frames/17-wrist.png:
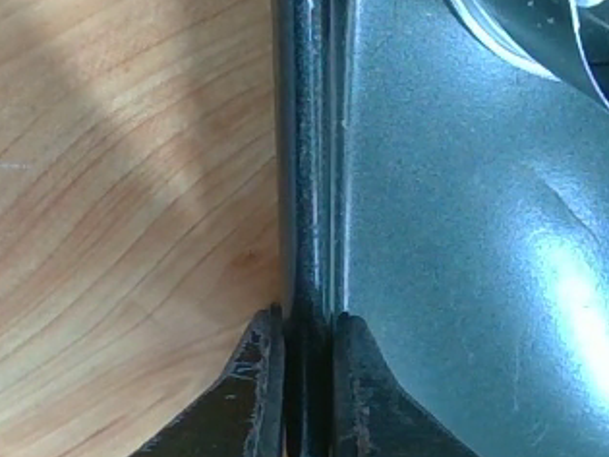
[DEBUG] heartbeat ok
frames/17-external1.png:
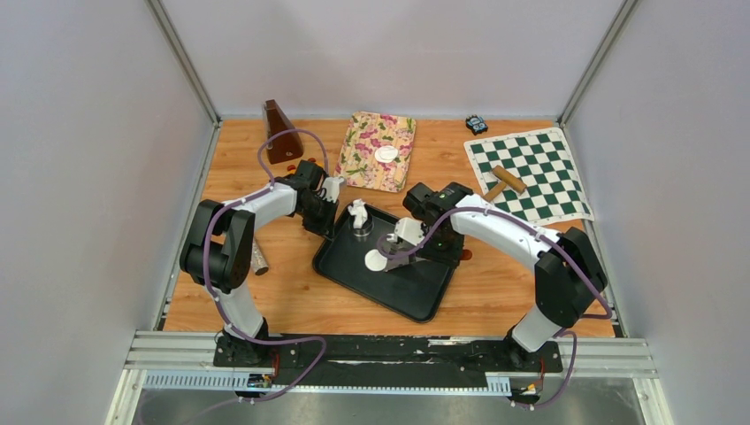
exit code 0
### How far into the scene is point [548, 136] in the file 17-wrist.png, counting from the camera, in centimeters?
It's roughly 14.9 cm from the lens.

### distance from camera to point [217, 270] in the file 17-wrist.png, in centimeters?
It's about 14.4 cm away.

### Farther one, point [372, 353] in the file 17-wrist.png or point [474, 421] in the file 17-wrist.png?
Point [474, 421] in the file 17-wrist.png is further.

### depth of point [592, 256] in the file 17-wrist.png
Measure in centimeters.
Estimated at 16.6 cm.

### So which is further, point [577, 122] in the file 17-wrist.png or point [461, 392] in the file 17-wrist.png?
Point [461, 392] in the file 17-wrist.png, I'd say.

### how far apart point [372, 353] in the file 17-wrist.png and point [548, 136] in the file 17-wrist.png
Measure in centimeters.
That's roughly 5.5 cm.

